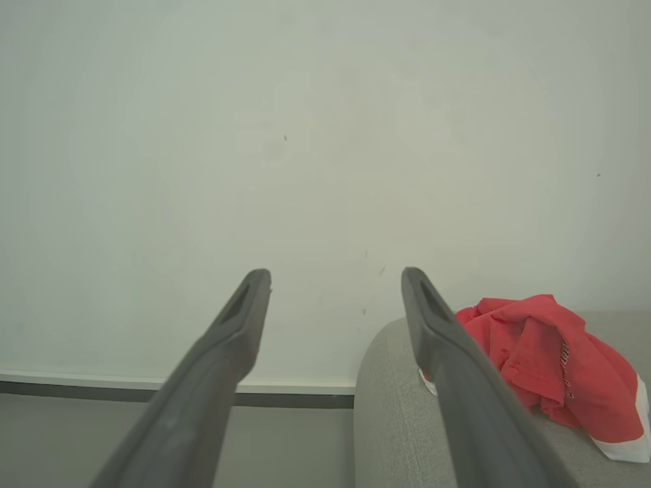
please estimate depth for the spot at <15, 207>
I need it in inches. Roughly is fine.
About 25 inches from the camera.
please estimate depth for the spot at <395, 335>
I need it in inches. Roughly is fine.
About 19 inches from the camera.
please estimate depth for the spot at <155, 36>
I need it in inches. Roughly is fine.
About 22 inches from the camera.
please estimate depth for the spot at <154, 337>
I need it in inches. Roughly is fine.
About 28 inches from the camera.
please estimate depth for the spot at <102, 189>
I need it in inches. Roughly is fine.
About 25 inches from the camera.
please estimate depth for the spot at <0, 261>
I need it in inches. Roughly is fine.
About 27 inches from the camera.
